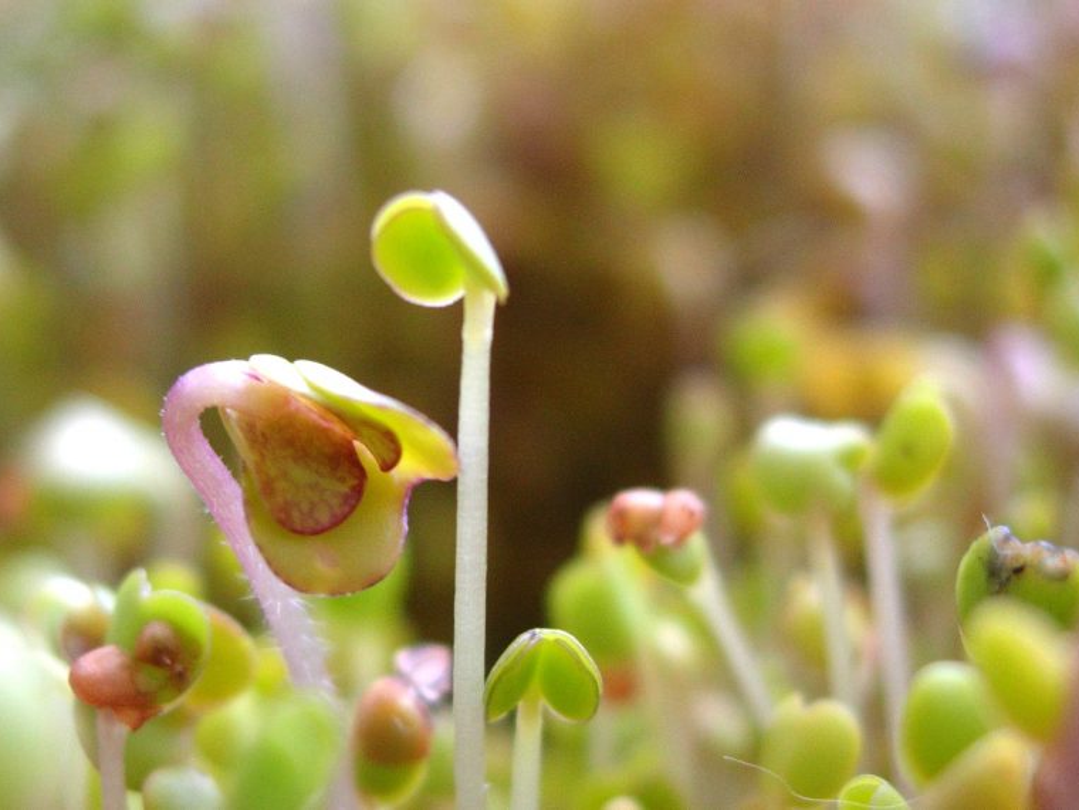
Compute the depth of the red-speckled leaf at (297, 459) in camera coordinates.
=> 3.2 inches from the camera.
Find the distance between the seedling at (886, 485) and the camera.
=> I'd say 3.8 inches.
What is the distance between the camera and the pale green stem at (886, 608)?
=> 3.9 inches from the camera.
